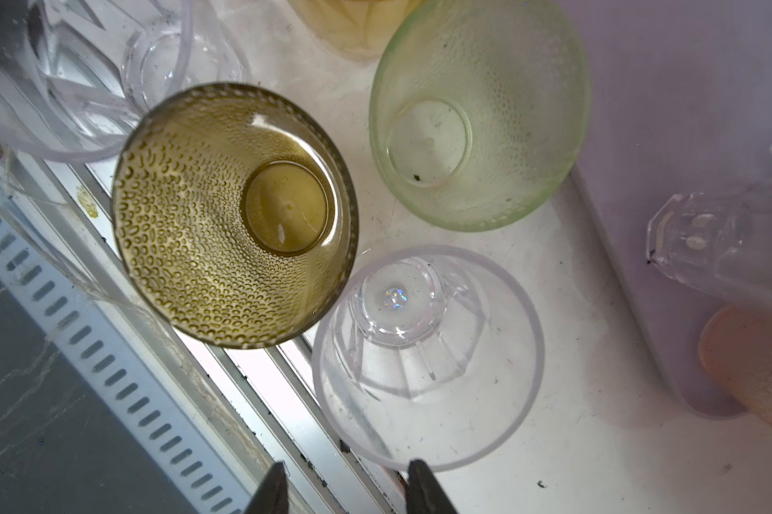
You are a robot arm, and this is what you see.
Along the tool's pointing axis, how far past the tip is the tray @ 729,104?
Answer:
145 mm
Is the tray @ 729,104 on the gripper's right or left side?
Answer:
Right
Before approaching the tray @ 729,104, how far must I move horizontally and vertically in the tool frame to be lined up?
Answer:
Right: 202 mm / up: 83 mm
